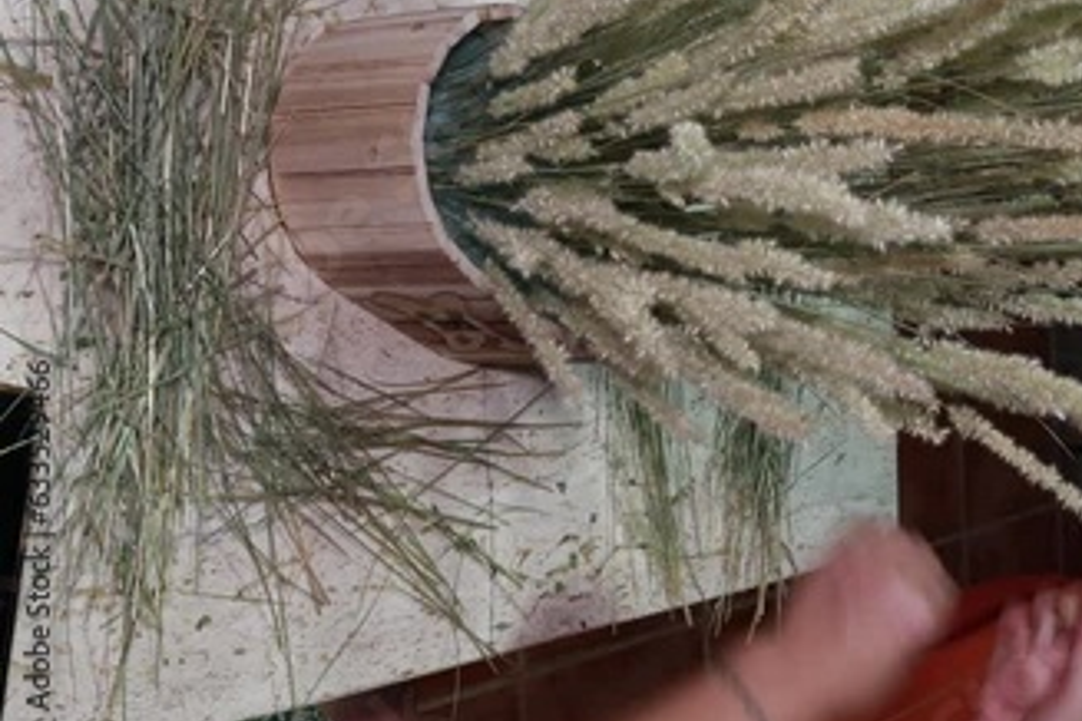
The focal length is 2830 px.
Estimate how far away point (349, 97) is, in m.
1.505
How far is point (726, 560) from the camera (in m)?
1.939
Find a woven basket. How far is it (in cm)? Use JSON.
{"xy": [382, 183], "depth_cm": 149.9}
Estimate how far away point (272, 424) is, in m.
1.518
